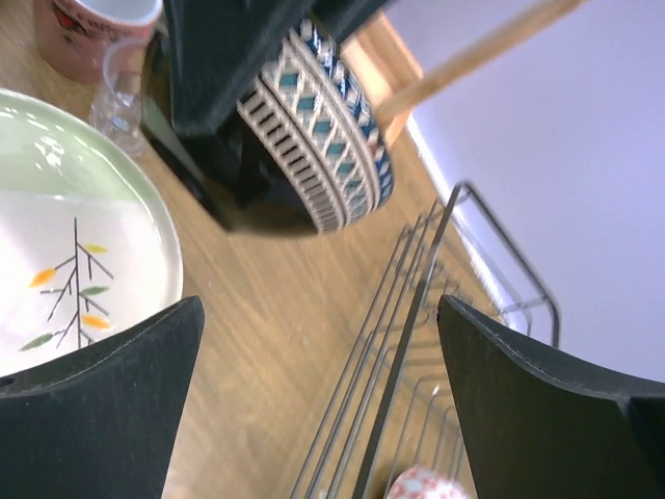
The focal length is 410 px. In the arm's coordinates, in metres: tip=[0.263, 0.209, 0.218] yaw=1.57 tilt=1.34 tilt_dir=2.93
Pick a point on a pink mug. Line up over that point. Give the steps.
Pink mug: at (75, 30)
Where the gripper would land: (137, 360)
Gap right in the picture ≈ -0.091 m
Gap up in the picture ≈ 0.189 m
Picture right, in the arm's axes = (cos(yaw), sin(yaw)) = (cos(1.57), sin(1.57)) = (0.001, 1.000)
Picture up, in the arm's axes = (-sin(yaw), cos(yaw)) = (-1.000, 0.001)
Move = gap right · picture right + gap up · picture up = -0.091 · (0.001, 1.000) + 0.189 · (-1.000, 0.001) = (-0.189, -0.091) m
Goal = tip + move = (0.263, 0.209) + (-0.189, -0.091) = (0.074, 0.118) m
Length of the move = √((-0.189)² + (-0.091)²) = 0.210 m
Lined up before the move (within 0.02 m)? 0.210 ≥ 0.02, so no
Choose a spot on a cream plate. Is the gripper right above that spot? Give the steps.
Cream plate: at (90, 259)
Where the gripper would land: (137, 360)
Gap right in the picture ≈ -0.050 m
Gap up in the picture ≈ 0.050 m
Picture right, in the arm's axes = (cos(yaw), sin(yaw)) = (cos(1.57), sin(1.57)) = (0.001, 1.000)
Picture up, in the arm's axes = (-sin(yaw), cos(yaw)) = (-1.000, 0.001)
Move = gap right · picture right + gap up · picture up = -0.050 · (0.001, 1.000) + 0.050 · (-1.000, 0.001) = (-0.050, -0.050) m
Goal = tip + move = (0.263, 0.209) + (-0.050, -0.050) = (0.213, 0.159) m
Length of the move = √((-0.050)² + (-0.050)²) = 0.071 m
Lined up (within 0.02 m)? 0.071 ≥ 0.02, so no
